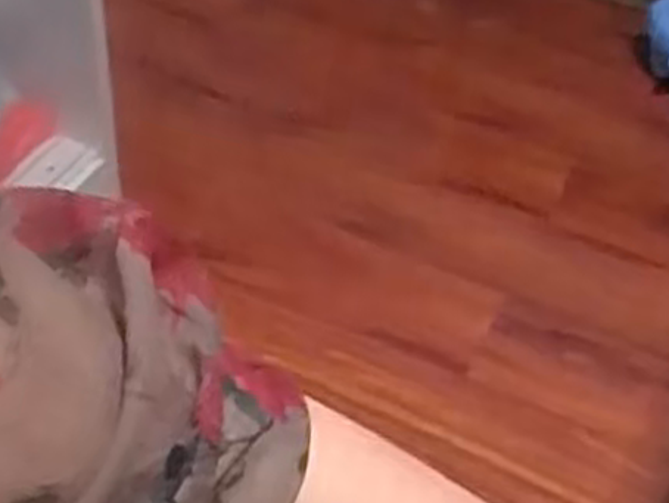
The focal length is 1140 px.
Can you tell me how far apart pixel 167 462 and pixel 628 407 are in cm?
108.7

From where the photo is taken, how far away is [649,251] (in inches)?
56.83

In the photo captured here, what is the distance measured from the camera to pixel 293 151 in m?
1.53

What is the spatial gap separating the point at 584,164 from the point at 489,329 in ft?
1.20

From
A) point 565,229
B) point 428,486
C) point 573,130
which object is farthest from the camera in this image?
point 573,130

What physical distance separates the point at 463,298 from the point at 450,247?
7.3cm

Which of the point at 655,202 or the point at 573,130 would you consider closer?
the point at 655,202

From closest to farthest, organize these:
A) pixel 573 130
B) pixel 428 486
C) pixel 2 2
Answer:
pixel 428 486 → pixel 2 2 → pixel 573 130

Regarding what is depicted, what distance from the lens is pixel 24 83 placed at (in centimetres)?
135.1

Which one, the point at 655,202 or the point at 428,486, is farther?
the point at 655,202

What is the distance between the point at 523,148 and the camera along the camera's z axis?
5.419 ft

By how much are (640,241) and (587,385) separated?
24.8 centimetres

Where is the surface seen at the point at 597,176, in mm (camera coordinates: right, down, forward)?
(367, -105, 1574)

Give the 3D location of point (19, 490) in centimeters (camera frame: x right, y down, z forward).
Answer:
(-7.1, 5.4, 25.9)

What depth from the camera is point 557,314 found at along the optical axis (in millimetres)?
1390

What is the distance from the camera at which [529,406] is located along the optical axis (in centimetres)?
125.3

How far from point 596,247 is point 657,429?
26.2 cm

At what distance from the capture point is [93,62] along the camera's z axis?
132.5 centimetres

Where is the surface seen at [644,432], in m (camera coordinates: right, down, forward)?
(0.349, 0.203, 1.283)

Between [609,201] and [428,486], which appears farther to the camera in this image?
[609,201]

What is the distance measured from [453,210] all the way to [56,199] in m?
1.16

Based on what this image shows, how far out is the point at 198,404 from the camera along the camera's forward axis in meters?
0.30

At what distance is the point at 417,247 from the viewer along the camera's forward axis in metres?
1.44
